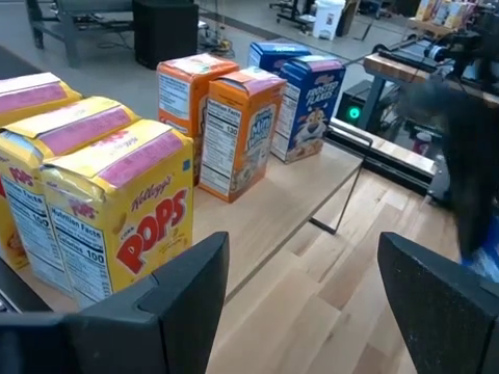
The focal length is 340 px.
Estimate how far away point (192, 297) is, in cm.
7.3
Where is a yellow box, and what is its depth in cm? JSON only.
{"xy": [120, 183], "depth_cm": 16.5}
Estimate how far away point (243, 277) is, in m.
0.281
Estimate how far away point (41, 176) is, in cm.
16.7
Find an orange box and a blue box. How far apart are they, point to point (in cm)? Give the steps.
Orange box: at (246, 91), depth ≈ 28.3 cm
Blue box: at (313, 73), depth ≈ 37.2 cm
Difference across the image ≈ 8.0 cm
Depth difference = 37.2 - 28.3 = 8.9 cm
Straight-line distance = sqrt(difference across the image^2 + depth difference^2) = sqrt(8.0^2 + 8.9^2) = 12.0 cm
